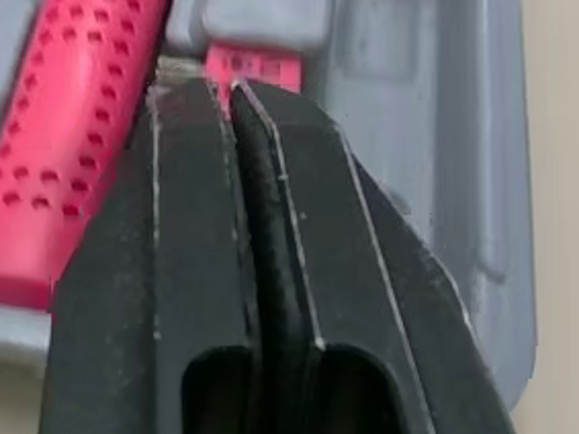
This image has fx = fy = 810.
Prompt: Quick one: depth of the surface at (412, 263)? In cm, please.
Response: 7cm.

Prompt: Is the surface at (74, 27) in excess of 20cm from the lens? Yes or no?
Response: No.

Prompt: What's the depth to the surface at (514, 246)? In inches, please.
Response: 5in.

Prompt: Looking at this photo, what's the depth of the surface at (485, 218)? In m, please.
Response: 0.12m.

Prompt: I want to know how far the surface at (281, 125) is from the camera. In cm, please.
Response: 8cm.

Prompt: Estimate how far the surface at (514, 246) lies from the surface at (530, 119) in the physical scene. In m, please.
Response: 0.04m.

